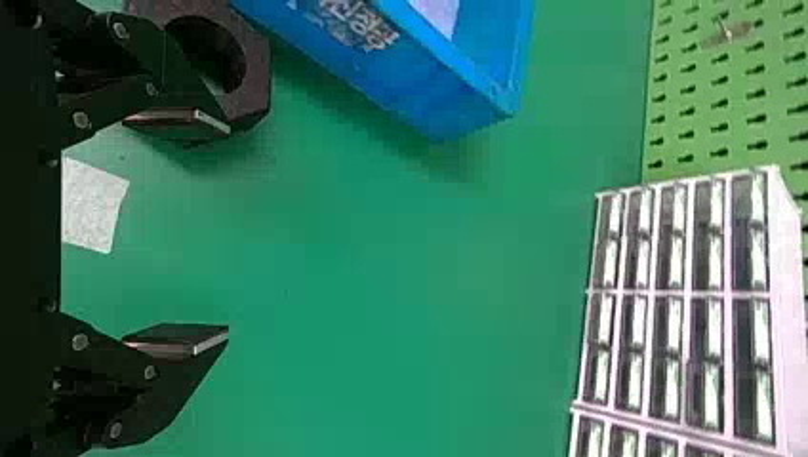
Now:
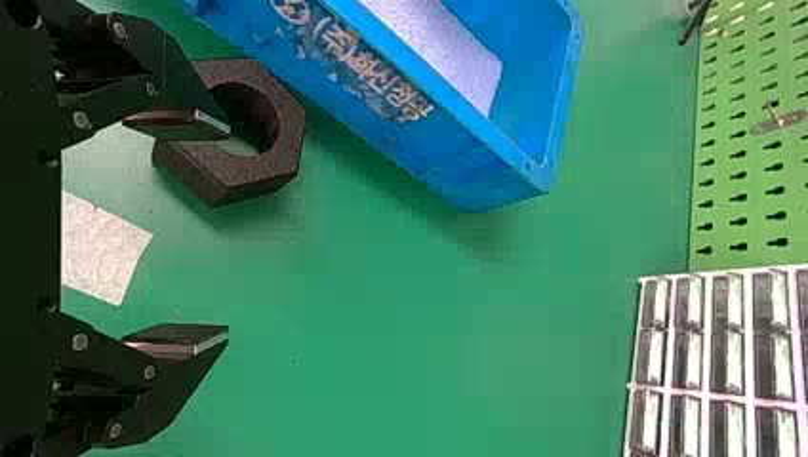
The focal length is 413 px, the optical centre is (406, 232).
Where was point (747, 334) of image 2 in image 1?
[688, 237]
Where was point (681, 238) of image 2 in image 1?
[634, 151]
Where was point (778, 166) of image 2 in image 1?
[724, 79]
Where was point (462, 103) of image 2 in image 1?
[427, 29]
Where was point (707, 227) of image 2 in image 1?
[659, 141]
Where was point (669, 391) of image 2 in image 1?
[622, 292]
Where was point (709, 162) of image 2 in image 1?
[662, 77]
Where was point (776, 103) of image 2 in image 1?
[726, 15]
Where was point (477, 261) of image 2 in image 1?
[447, 187]
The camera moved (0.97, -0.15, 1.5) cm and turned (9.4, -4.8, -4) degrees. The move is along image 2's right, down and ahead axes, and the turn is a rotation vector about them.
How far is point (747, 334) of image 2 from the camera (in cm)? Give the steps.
Same point in image 1: (688, 237)
Lens distortion: small
Without the rotation = (688, 237) rotated by (-9.4, 4.8, 4) degrees = (745, 331)
Parallax in y = 331 - 334 = -3 px, too small to triangulate
Depth by eye ≈ 47.4 cm
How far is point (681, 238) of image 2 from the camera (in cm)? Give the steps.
Same point in image 1: (634, 151)
Lens distortion: small
Without the rotation = (634, 151) rotated by (-9.4, 4.8, 4) degrees = (680, 235)
Parallax in y = 235 - 238 = -3 px, too small to triangulate
Depth by eye ≈ 72.9 cm
